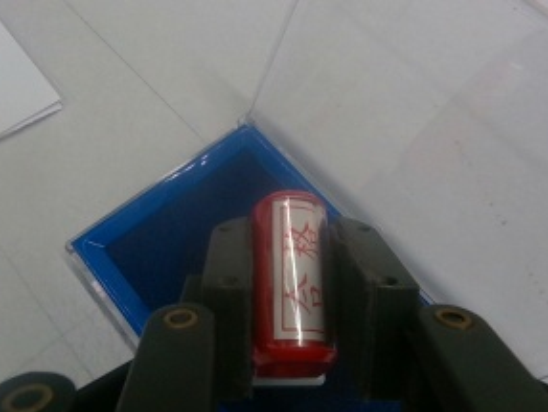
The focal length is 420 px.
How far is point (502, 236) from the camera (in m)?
0.170
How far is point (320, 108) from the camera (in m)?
0.191
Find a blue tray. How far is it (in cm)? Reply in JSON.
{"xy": [140, 251], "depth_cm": 14.7}
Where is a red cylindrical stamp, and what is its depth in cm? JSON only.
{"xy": [296, 353], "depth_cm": 8.6}
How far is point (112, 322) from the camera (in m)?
0.153
